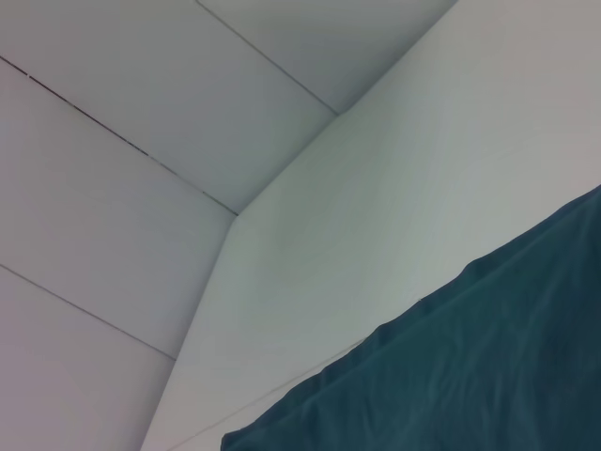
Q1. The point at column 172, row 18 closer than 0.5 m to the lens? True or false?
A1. False

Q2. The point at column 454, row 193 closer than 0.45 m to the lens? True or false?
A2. False

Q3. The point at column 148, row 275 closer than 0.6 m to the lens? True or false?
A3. False

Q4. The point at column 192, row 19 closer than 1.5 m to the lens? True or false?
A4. True

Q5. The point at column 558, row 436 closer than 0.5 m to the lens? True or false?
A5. True

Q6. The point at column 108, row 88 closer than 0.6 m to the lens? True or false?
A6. False

